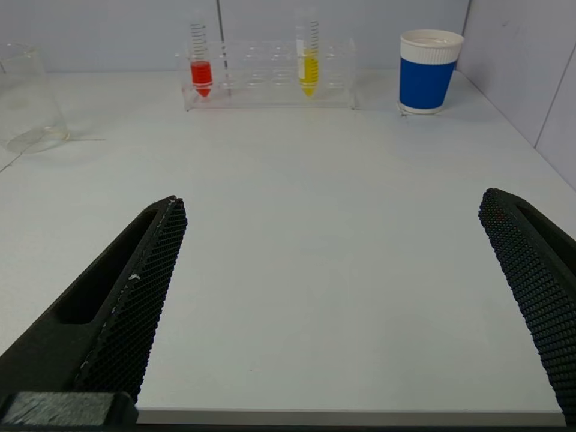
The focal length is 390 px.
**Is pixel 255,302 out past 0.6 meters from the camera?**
no

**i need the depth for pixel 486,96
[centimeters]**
56.2 centimeters

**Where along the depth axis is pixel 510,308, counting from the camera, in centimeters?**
25.9 centimeters

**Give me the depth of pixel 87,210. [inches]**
14.6 inches

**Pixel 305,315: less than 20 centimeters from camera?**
no

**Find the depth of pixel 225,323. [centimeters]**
26.2 centimeters

